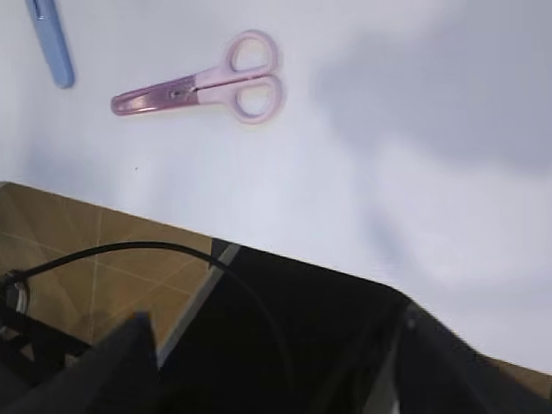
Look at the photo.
**Question:** How far is the pink scissors at pixel (200,88) from the end of the gripper fingers?
**Answer:** 22.5 cm

